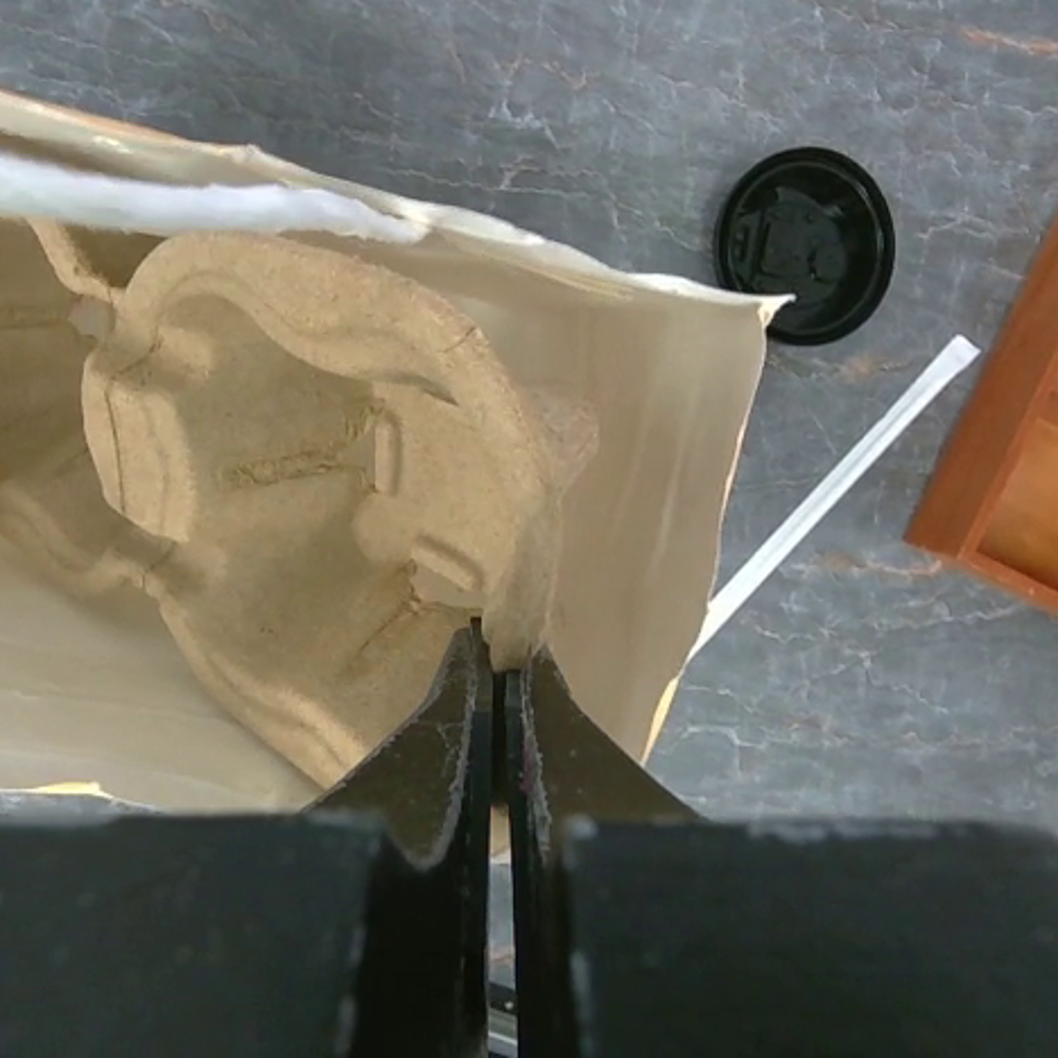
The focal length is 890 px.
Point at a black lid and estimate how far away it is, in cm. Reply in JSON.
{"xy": [805, 227], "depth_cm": 42.4}
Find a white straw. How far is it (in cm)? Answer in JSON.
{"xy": [961, 351], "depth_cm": 44.5}
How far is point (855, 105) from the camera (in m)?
0.425
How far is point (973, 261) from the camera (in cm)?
44.2
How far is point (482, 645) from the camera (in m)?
0.129
